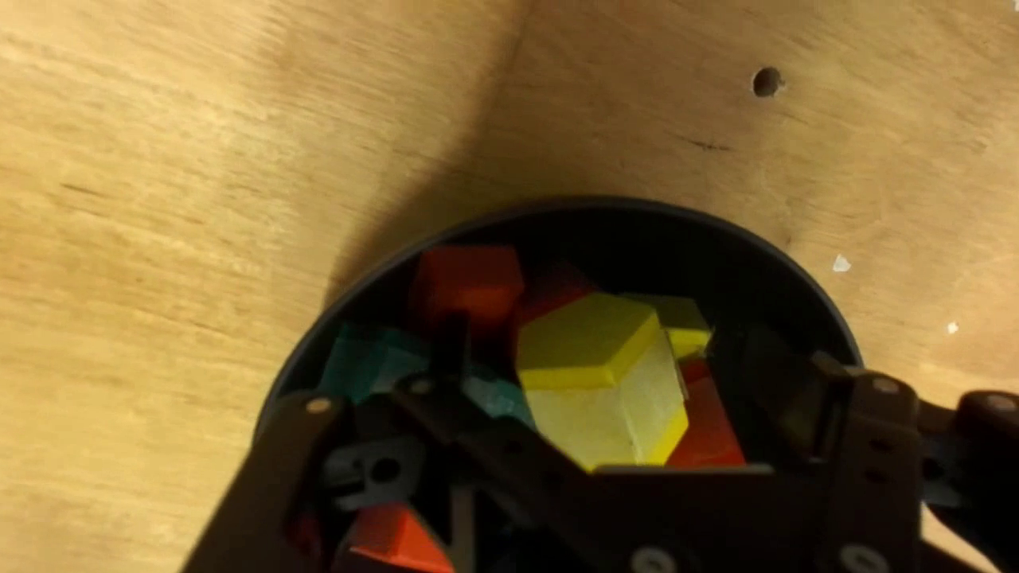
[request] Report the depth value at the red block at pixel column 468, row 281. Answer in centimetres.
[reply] It's about 16.5 centimetres away.
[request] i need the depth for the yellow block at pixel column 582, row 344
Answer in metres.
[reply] 0.151 metres from the camera.
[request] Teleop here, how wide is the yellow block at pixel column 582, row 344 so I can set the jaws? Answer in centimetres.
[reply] Roughly 3.6 centimetres.
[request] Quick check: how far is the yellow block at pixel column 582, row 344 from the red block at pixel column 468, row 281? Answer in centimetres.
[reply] Just about 3.8 centimetres.
